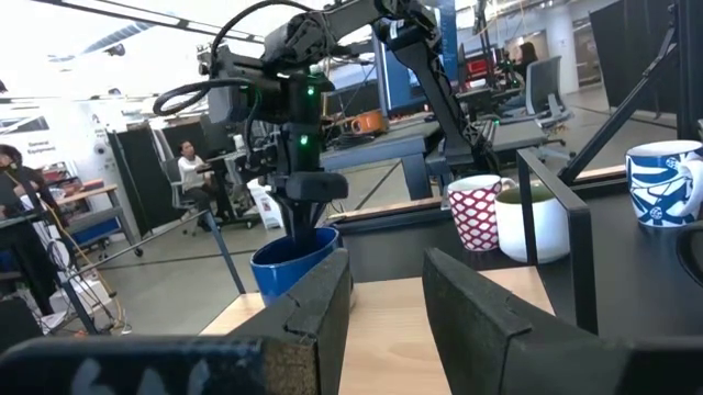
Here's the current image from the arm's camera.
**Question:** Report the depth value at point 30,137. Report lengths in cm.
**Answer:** 396.7 centimetres

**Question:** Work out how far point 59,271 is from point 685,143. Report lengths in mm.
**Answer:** 3176 millimetres

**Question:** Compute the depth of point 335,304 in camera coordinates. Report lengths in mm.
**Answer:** 74 millimetres

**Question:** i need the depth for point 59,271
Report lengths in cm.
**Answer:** 240.3 centimetres

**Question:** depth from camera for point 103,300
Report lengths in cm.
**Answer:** 288.7 centimetres

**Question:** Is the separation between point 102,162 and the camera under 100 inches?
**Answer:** no

